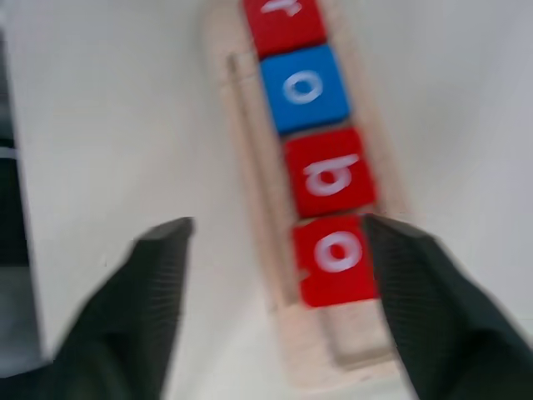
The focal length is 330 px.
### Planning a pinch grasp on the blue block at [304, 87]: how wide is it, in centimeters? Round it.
Around 3 cm, I'd say.

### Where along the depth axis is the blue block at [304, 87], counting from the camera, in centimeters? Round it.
The depth is 13 cm.

